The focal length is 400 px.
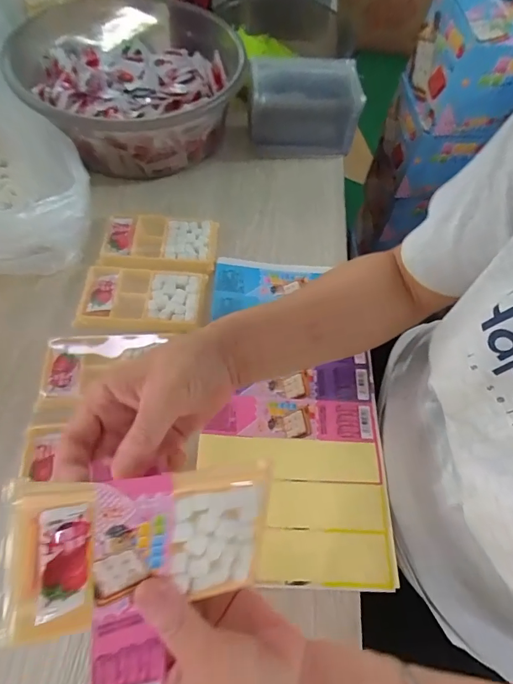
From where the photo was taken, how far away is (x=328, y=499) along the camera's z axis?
1.191 feet

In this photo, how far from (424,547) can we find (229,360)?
24.1 centimetres

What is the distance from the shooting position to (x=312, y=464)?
1.235 feet

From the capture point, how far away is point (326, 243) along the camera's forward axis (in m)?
0.713

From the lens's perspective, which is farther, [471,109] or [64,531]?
[471,109]

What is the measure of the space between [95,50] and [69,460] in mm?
632

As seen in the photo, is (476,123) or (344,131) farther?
(476,123)

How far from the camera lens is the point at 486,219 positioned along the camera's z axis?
0.275m

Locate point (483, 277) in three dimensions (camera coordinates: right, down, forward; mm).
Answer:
(151, -43, 267)

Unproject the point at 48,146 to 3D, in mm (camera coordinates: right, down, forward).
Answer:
(-234, -220, 452)

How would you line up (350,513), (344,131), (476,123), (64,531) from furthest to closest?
1. (476,123)
2. (344,131)
3. (350,513)
4. (64,531)

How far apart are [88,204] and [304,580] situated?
43.3 cm

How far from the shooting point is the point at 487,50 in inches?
21.30

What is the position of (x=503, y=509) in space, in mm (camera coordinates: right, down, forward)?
(141, 96, 230)

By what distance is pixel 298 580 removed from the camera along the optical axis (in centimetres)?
33.2

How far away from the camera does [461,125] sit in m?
0.635

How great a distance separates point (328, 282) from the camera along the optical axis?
345 millimetres

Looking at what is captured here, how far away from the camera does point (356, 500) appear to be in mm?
364

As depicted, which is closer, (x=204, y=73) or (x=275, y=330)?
(x=275, y=330)

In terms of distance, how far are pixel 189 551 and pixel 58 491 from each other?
76 millimetres

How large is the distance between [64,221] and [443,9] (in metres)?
0.646

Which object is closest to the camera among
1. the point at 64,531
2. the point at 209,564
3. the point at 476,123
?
the point at 64,531

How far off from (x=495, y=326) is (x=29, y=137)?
1.629ft
